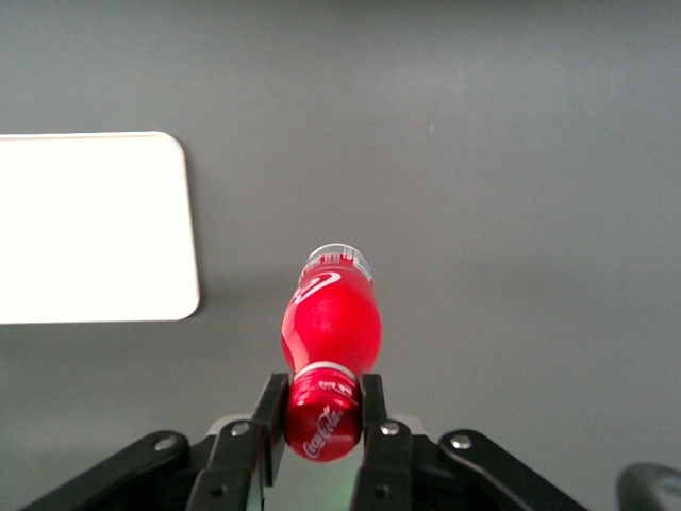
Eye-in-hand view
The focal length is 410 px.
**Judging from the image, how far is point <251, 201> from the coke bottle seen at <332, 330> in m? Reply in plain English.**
Somewhere around 0.419m.

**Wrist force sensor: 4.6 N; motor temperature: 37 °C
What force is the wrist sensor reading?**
4.6 N

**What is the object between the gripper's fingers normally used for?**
It is used to hold a soft drink.

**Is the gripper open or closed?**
Closed around an object

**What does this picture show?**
A black two-fingered gripper holds a small red Coca-Cola bottle by its cap end above a plain grey surface, with a white rounded-corner object to the left.

